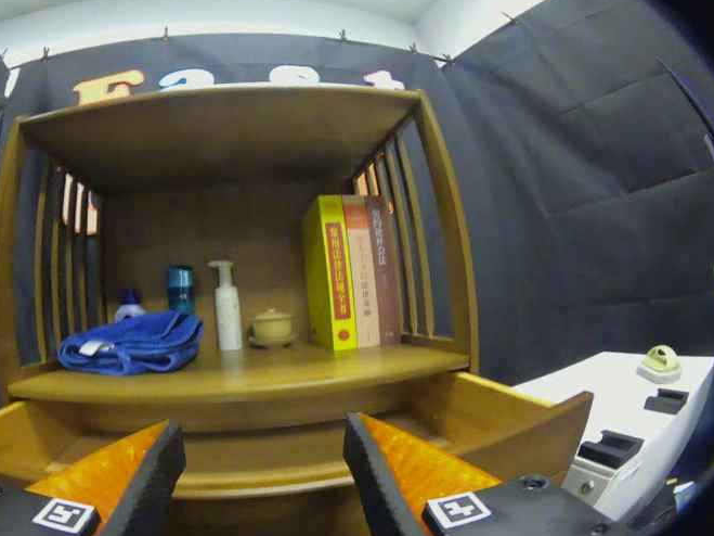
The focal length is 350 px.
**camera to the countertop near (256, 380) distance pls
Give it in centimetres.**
36.1

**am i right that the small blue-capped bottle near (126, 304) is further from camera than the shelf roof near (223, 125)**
Yes.

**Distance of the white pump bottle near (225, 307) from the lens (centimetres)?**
65.5

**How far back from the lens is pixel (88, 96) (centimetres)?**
116.6

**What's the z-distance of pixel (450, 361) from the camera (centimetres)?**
39.6

